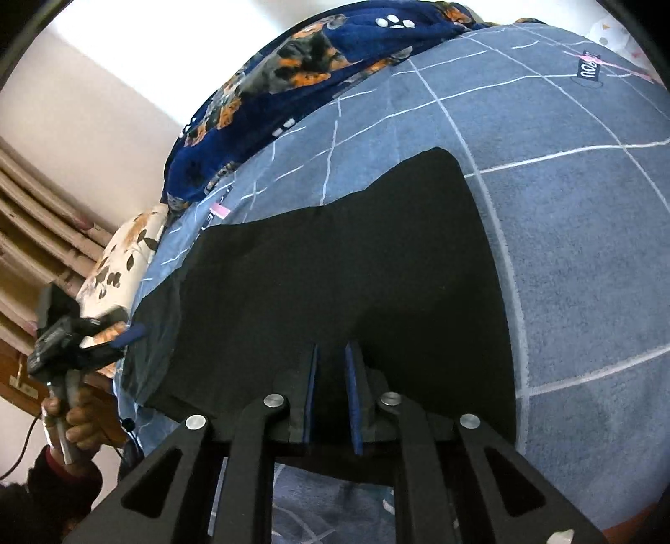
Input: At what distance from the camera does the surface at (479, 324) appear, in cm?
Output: roughly 8.9 centimeters
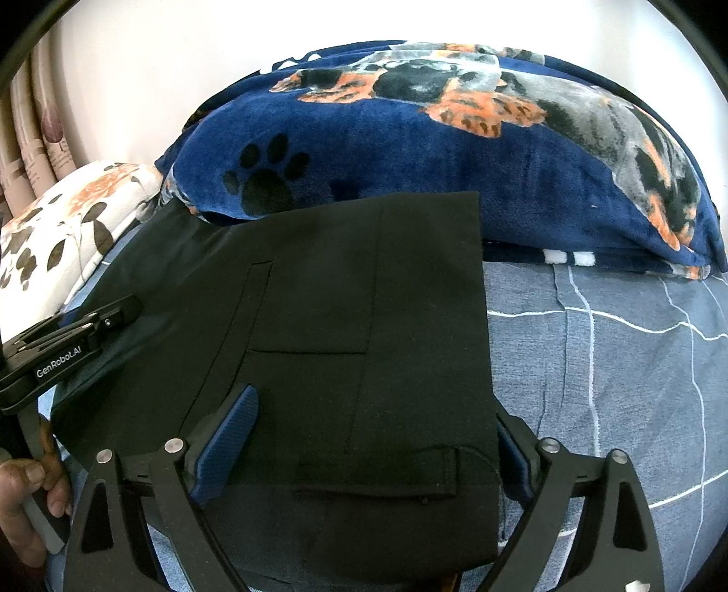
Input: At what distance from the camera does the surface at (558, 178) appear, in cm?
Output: roughly 12.9 centimeters
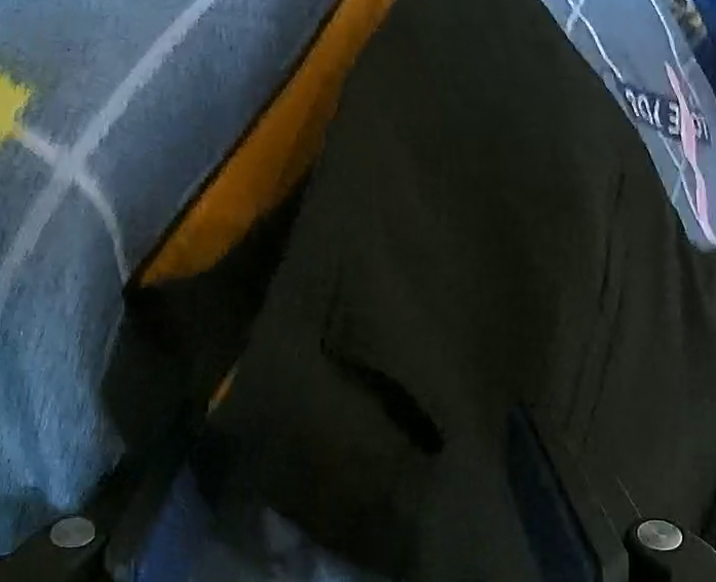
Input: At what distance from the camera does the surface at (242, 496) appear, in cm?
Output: roughly 11.8 centimeters
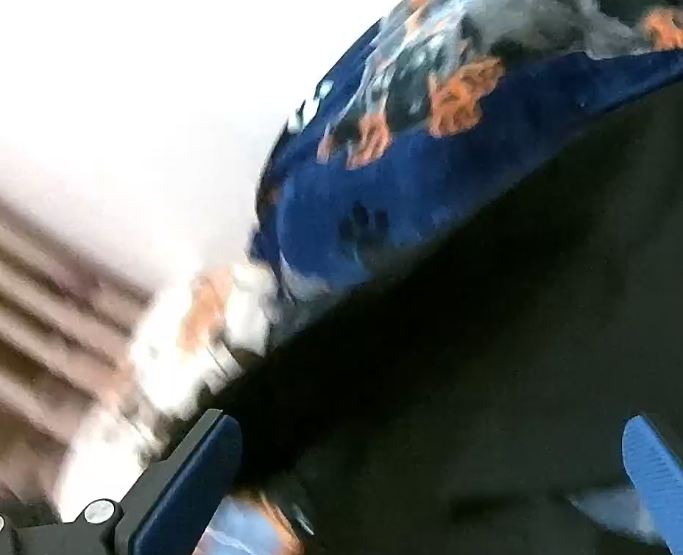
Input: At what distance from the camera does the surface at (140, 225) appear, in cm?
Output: roughly 86.3 centimeters
